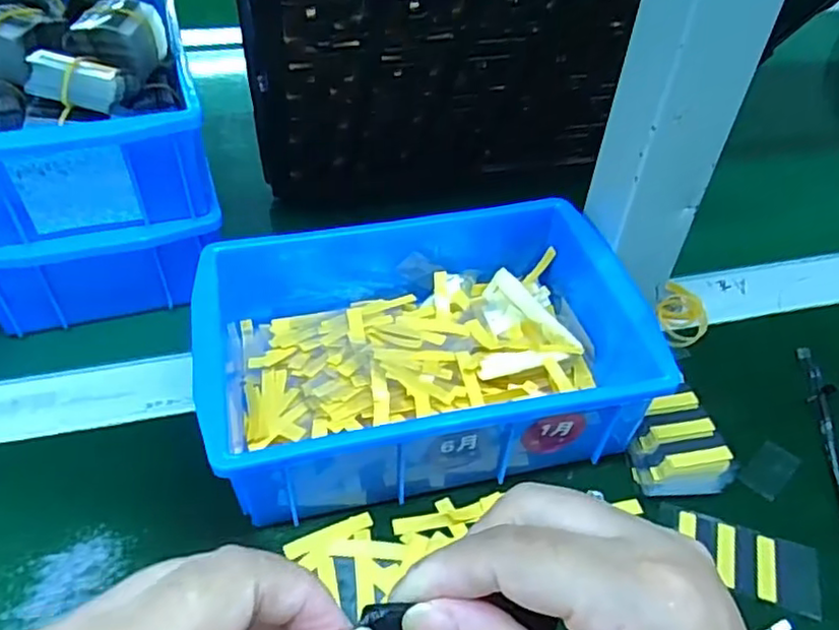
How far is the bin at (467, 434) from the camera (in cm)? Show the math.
Opposite edges: (192, 400), (653, 311)
Physical size ≈ 23.2 cm
Apparent size = √((653 - 192)² + (400 - 311)²) = 470 px
Focal length ≈ 670 px
Depth = focal length · physical size / apparent size = 670 · 23.2 / 470 = 33.1 cm
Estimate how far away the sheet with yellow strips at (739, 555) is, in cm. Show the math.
Opposite edges: (659, 520), (819, 570)
Physical size ≈ 7.3 cm
Apparent size = √((819 - 659)² + (570 - 520)²) = 168 px
Depth = focal length · physical size / apparent size = 670 · 7.3 / 168 = 29.1 cm
